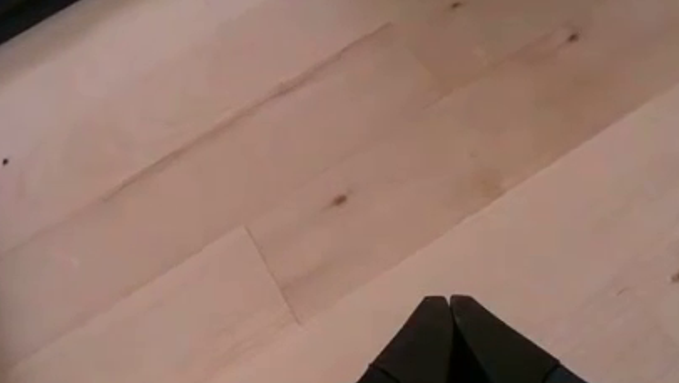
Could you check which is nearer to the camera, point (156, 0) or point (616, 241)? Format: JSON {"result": "point (616, 241)"}
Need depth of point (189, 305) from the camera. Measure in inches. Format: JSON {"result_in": 8.0}
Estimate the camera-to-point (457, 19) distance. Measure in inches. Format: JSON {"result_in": 9.1}
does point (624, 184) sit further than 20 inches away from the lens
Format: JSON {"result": false}
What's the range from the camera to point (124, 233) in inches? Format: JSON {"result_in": 8.8}
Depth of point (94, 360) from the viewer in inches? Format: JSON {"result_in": 8.0}
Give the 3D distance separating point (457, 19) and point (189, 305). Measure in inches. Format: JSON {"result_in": 6.2}
